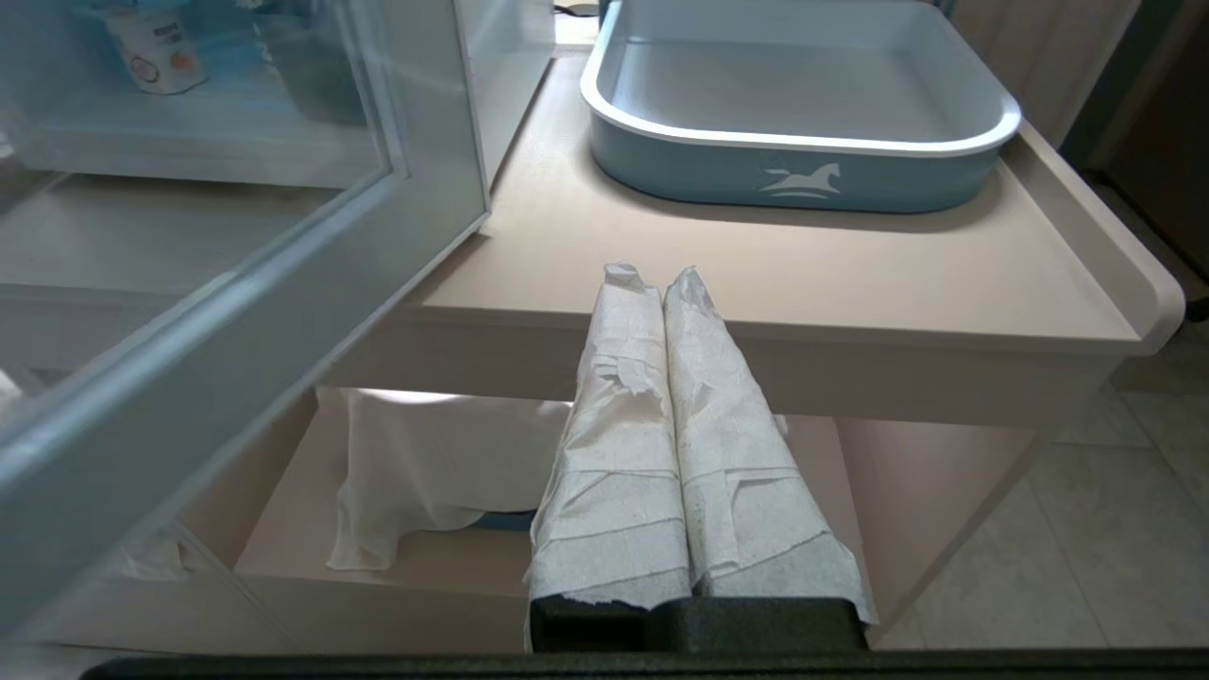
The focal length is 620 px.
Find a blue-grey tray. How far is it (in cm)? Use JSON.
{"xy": [804, 113], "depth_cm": 59.5}
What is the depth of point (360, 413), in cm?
69.4
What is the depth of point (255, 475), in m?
0.824
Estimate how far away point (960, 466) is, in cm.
59.0
